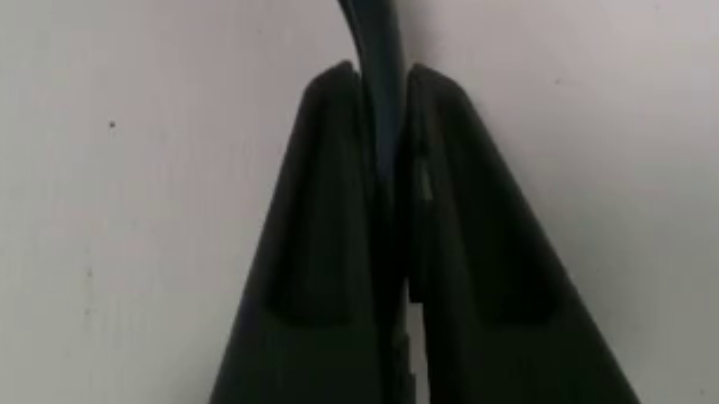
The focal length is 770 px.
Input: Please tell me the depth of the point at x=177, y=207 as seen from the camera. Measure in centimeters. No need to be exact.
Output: Roughly 12 cm from the viewpoint.
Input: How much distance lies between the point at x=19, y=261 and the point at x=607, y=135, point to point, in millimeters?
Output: I'd say 99 mm.
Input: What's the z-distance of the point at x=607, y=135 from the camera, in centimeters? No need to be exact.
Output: Approximately 13 cm.
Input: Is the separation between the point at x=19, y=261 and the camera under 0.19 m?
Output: Yes
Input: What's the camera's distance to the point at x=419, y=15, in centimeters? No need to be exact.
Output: Roughly 13 cm from the viewpoint.
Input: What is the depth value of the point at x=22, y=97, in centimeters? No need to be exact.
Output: Around 12 cm.
